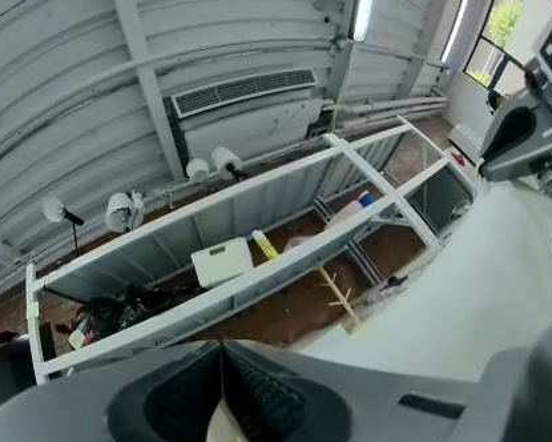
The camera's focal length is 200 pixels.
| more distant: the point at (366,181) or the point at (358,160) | The point at (366,181). |
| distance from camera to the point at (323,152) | 1.2 meters. |
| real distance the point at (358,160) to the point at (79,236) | 2.2 meters. |
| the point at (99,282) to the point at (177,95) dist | 1.3 meters. |
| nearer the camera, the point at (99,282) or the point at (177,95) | The point at (99,282). |
